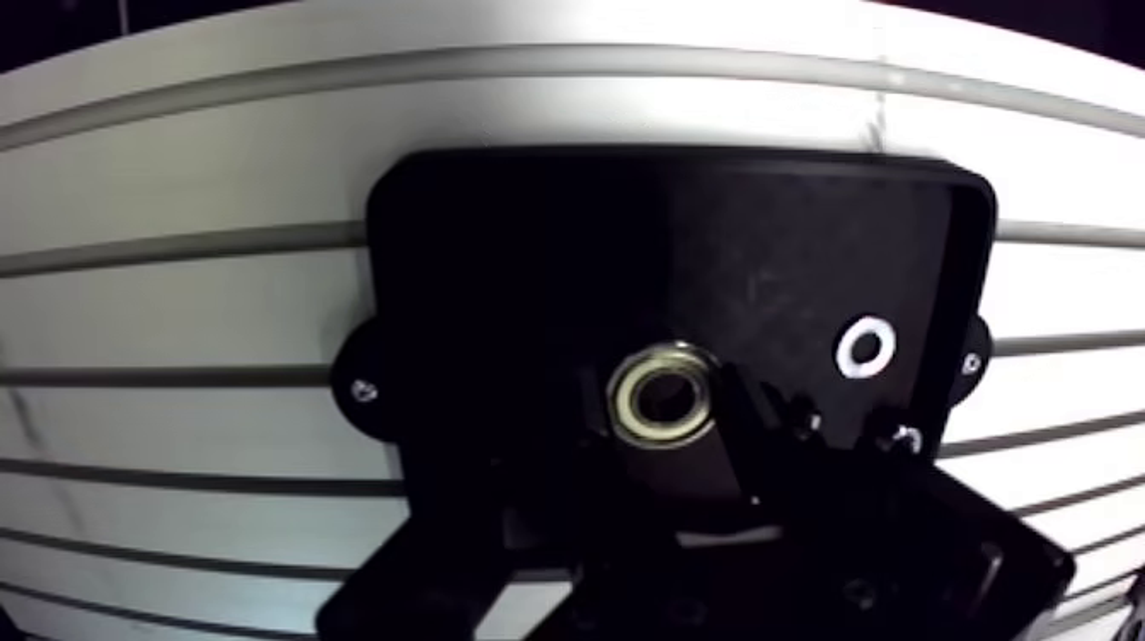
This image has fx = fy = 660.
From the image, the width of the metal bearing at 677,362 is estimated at 2.8 cm.
